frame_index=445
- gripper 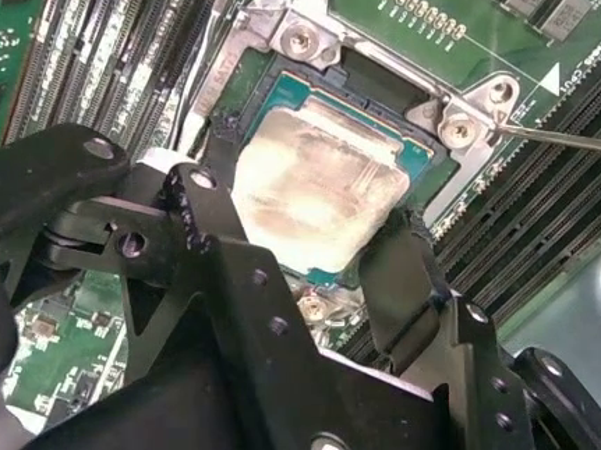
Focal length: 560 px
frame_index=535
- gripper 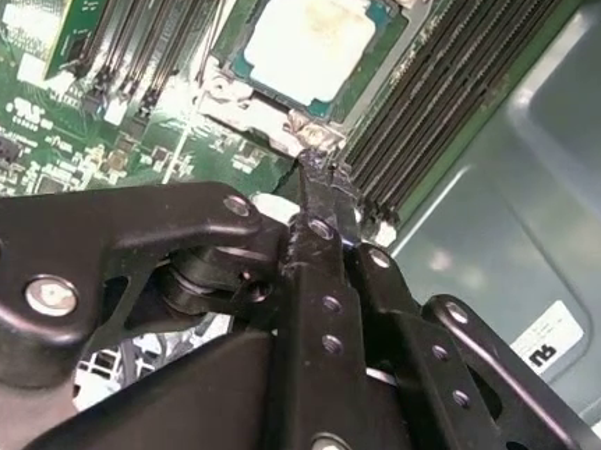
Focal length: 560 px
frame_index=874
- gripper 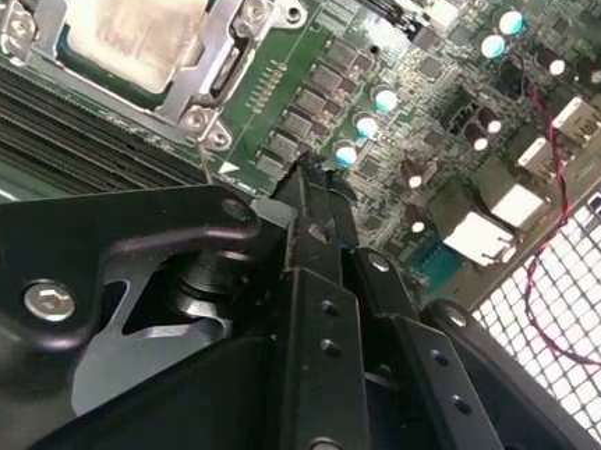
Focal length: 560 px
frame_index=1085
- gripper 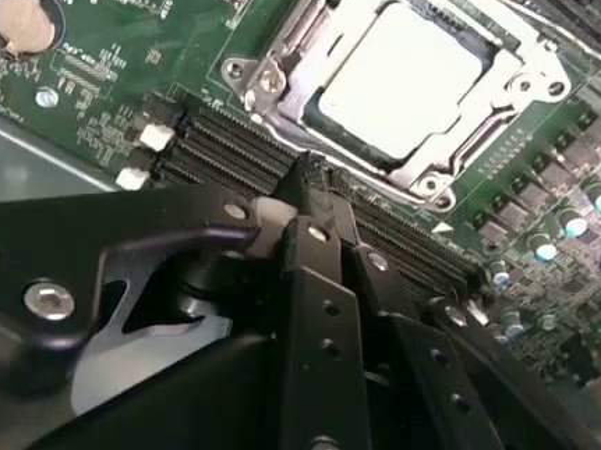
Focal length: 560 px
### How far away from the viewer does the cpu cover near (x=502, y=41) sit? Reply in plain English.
From the lens, the cpu cover near (x=502, y=41) is about 18.0 centimetres away.

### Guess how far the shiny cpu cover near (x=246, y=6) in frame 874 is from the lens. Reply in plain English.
The image puts the shiny cpu cover near (x=246, y=6) in frame 874 at a depth of 18.9 centimetres.

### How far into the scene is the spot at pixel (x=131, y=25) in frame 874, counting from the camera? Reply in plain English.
Relative to the camera, the spot at pixel (x=131, y=25) in frame 874 sits at a depth of 18.9 centimetres.

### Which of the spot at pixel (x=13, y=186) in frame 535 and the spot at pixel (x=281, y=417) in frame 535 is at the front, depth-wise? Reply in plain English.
Comparing the spot at pixel (x=13, y=186) in frame 535 and the spot at pixel (x=281, y=417) in frame 535, the smaller distance from the camera belongs to the spot at pixel (x=281, y=417) in frame 535.

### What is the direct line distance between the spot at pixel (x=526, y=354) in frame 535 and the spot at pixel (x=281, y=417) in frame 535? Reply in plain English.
The 3D distance between the spot at pixel (x=526, y=354) in frame 535 and the spot at pixel (x=281, y=417) in frame 535 comes to 14.1 centimetres.

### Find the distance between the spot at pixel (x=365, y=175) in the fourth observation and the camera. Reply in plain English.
Judging by eye, the spot at pixel (x=365, y=175) in the fourth observation is 20.8 centimetres from the camera.

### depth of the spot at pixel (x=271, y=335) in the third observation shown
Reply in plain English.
Seen from the camera, the spot at pixel (x=271, y=335) in the third observation shown lies at a depth of 9.1 centimetres.

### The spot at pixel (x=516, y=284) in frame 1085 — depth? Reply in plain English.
The distance from the camera to the spot at pixel (x=516, y=284) in frame 1085 comes out to 24.0 centimetres.

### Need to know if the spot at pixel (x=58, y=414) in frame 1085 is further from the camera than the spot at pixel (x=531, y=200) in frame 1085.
no

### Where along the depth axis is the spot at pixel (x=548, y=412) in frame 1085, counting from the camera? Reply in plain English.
The image puts the spot at pixel (x=548, y=412) in frame 1085 at a depth of 10.0 centimetres.

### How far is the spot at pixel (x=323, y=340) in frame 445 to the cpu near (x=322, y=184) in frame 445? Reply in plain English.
Straight-line distance, the spot at pixel (x=323, y=340) in frame 445 to the cpu near (x=322, y=184) in frame 445: 6.5 centimetres.

